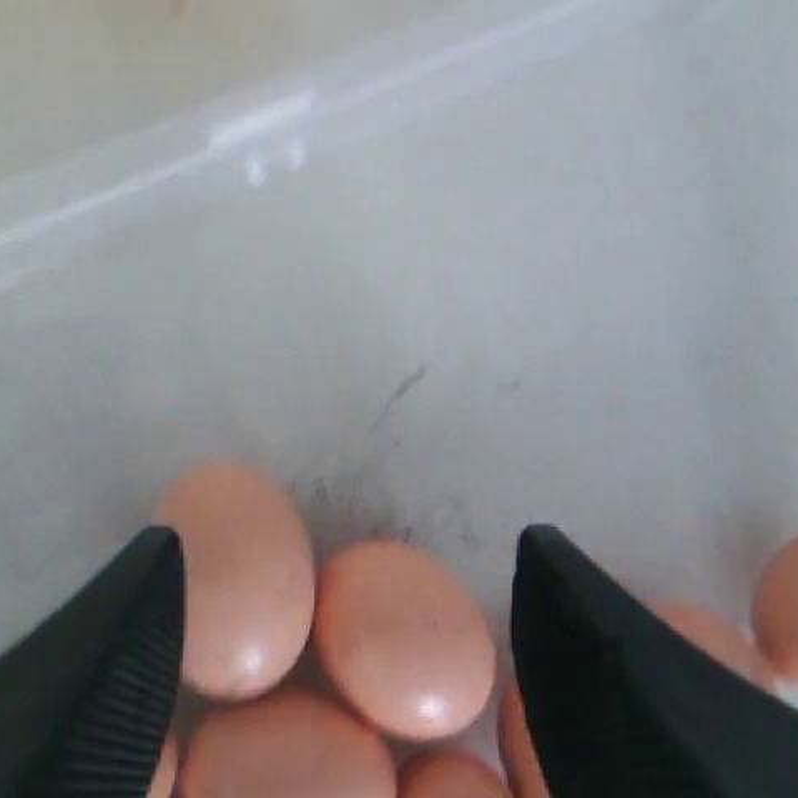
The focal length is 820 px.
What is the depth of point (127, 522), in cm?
23.6
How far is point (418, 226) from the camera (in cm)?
26.6
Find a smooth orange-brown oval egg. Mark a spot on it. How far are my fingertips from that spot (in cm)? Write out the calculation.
Where the fingertips would meet: pixel (358, 583), depth: about 12.0 cm
Smooth orange-brown oval egg: pixel (251, 572), depth: about 19.7 cm
Ahead = object depth - fingertip depth = 19.7 - 12.0 = 7.7 cm
Right of the fingertips: about -2.6 cm
Down from the fingertips: about 1.8 cm
Distance = sqrt(ahead^2 + right^2 + down^2) = sqrt(7.7^2 + (-2.6)^2 + 1.8^2) = 8.3 cm
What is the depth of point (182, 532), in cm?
19.9
